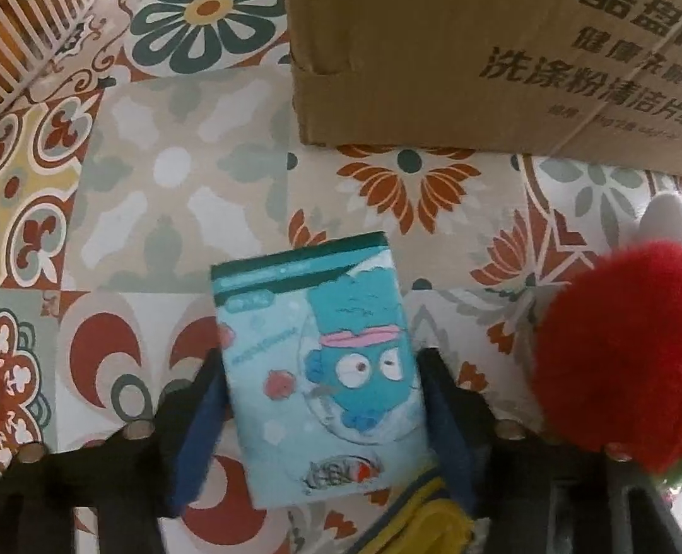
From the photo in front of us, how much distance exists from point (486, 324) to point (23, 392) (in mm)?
185

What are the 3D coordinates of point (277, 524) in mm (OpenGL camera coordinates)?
(-21, -85, -113)

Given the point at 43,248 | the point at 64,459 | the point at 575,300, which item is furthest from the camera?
the point at 43,248

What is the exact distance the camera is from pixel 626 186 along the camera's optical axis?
146 mm

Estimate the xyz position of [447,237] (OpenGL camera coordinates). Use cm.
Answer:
(3.9, 1.4, -13.6)

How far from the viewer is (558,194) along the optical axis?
0.469 ft

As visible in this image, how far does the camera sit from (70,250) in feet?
0.42

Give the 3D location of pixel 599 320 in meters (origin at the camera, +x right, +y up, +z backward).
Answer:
(0.068, -0.012, -0.086)

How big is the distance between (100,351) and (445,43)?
14.9 cm

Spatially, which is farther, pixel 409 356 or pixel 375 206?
pixel 375 206

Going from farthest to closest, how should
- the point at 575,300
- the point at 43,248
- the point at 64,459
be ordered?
the point at 43,248
the point at 575,300
the point at 64,459

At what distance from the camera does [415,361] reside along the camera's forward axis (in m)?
0.11

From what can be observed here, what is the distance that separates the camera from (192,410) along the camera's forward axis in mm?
85

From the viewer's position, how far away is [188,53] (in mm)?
151

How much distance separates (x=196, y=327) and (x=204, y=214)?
0.04 metres

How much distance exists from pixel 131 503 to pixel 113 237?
10.8 cm

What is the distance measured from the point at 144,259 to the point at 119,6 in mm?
167

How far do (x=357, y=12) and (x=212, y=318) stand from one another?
4.07 inches

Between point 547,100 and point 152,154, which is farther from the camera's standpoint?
point 152,154

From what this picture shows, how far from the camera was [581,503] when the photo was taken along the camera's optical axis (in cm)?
6.0

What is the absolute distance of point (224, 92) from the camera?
146mm

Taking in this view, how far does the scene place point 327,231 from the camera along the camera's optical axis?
0.14 meters

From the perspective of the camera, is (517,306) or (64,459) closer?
(64,459)
